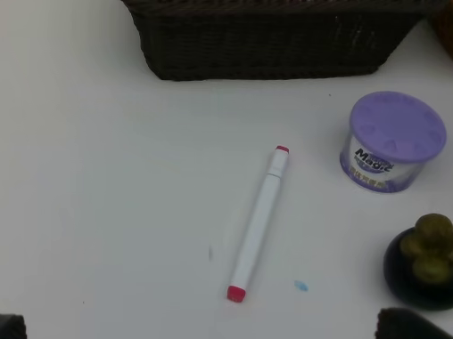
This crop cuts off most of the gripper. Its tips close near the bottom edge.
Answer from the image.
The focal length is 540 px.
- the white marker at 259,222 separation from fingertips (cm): 43
